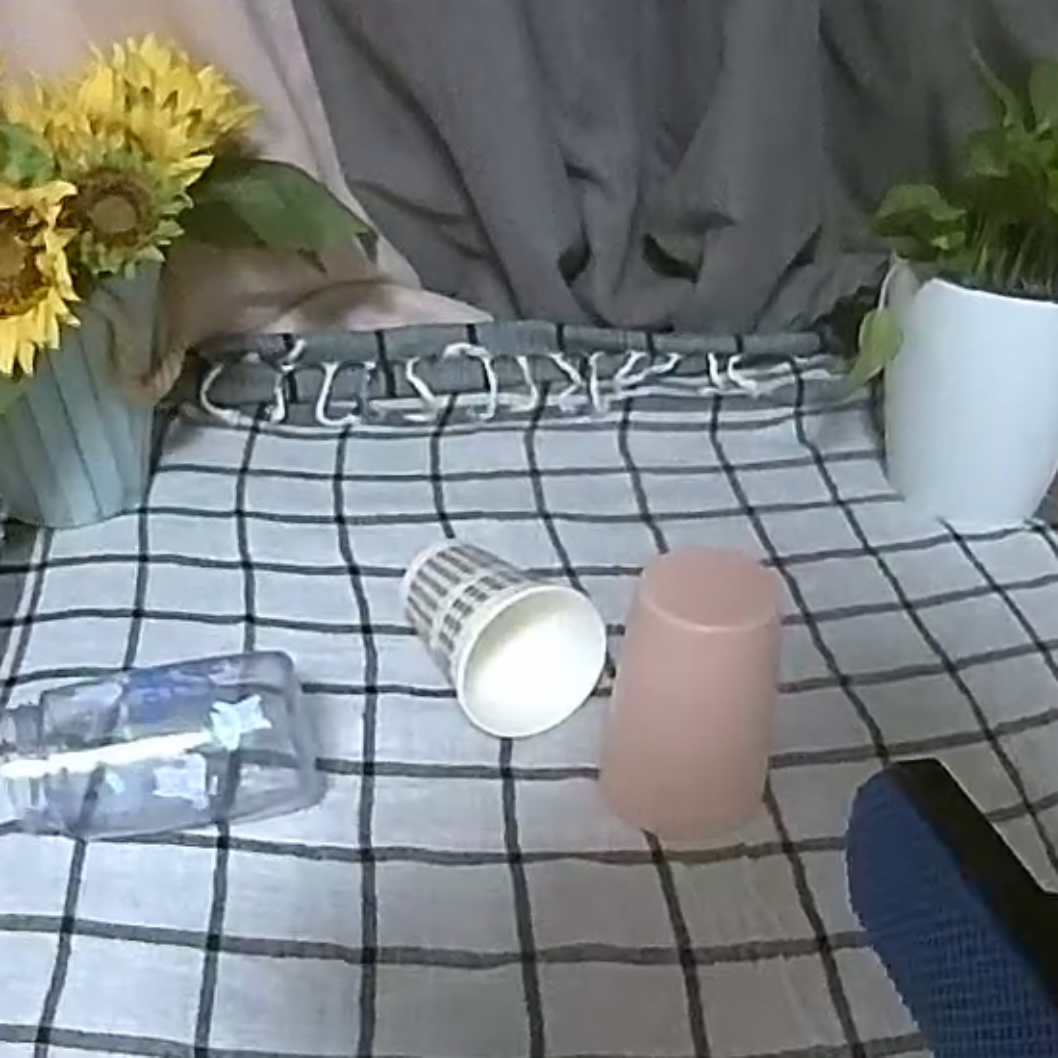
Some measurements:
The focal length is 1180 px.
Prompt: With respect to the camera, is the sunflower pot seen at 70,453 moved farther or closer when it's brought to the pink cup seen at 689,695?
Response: Closer

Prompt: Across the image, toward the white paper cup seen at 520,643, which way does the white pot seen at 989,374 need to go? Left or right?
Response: Left

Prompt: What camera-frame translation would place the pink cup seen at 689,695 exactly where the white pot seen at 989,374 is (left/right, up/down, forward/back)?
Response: Right 22 cm, then up 13 cm, then forward 16 cm

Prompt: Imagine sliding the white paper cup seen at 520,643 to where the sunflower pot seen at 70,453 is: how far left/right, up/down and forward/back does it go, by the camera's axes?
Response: Left 24 cm, then up 8 cm, then forward 15 cm

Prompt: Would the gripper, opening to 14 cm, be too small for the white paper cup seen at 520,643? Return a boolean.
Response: False

